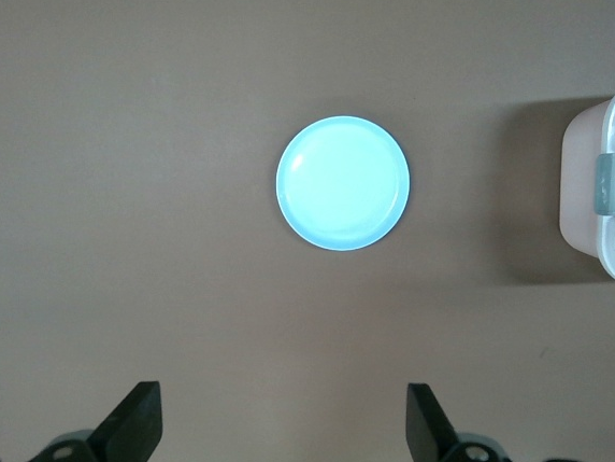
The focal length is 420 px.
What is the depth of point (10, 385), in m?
0.679
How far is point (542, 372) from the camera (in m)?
0.630
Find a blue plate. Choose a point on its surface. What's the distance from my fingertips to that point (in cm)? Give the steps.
Where the fingertips would meet: at (283, 406), depth ≈ 16.4 cm
Blue plate: at (343, 171), depth ≈ 58.9 cm
Ahead = object depth - fingertip depth = 58.9 - 16.4 = 42.5 cm
Right of the fingertips ≈ 5.8 cm
Down from the fingertips ≈ -17.1 cm
Total distance = sqrt(ahead^2 + right^2 + down^2) = sqrt(42.5^2 + 5.8^2 + (-17.1)^2) = 46.2 cm
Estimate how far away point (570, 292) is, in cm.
60.7
